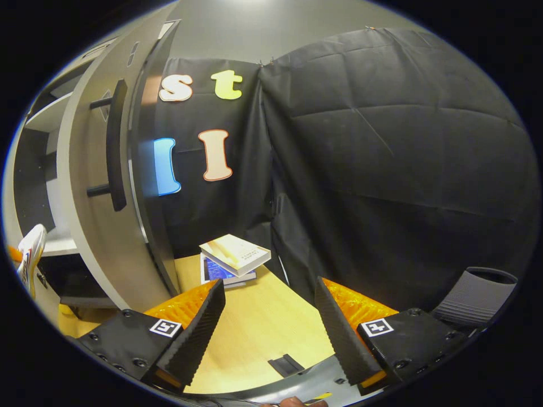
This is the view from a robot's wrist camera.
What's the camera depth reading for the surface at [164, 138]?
648 mm
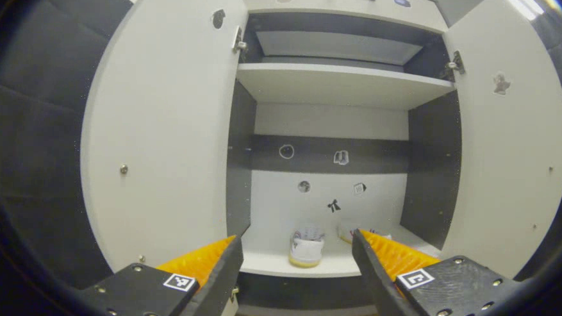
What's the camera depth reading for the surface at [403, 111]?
531 mm
